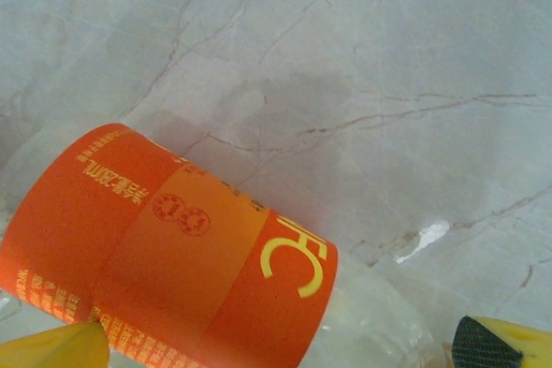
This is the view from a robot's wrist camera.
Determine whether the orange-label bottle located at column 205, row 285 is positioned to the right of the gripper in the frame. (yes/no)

No

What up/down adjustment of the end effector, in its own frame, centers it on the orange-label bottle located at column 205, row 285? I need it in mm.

15 up

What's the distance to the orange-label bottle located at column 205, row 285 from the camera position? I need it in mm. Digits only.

88

